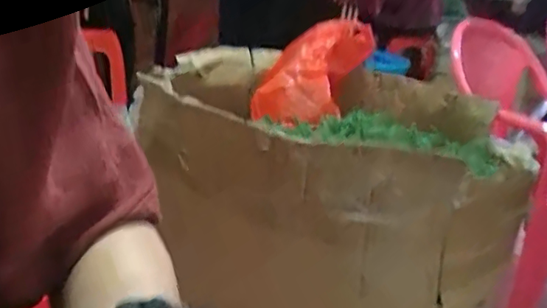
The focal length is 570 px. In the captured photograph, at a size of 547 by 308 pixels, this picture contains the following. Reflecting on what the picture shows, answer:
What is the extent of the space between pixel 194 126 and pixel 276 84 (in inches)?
15.36

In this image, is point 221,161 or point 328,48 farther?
point 328,48

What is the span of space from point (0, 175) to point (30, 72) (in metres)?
0.048

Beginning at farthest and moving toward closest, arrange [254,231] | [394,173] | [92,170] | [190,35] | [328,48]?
[190,35] > [328,48] > [254,231] > [394,173] > [92,170]

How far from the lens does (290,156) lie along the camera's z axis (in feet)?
2.632

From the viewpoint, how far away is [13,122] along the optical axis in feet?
0.819

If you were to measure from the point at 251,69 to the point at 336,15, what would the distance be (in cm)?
25.6

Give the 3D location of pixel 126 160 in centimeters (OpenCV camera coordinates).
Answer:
(-9.1, 0.4, 35.3)

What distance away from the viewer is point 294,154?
2.617ft

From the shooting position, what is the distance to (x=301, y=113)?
1.212 metres

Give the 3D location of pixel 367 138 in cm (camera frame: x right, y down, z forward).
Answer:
(16.3, -2.7, 98.4)

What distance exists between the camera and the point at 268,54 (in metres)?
1.441

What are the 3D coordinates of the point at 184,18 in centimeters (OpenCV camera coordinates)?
(-32.7, -50.0, 209.1)

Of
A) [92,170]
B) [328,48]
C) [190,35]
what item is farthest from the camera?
[190,35]

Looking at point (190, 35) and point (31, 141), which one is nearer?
point (31, 141)

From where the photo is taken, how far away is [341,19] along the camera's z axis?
142.1 cm

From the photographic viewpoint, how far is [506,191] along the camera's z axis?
0.930 metres

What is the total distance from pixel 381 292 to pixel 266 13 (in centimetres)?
101.6

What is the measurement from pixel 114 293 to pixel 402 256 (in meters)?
0.597

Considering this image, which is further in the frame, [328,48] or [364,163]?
[328,48]

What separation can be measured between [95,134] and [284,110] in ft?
3.006

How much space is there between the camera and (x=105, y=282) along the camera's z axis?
30.2cm

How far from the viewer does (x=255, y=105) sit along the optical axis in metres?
1.323
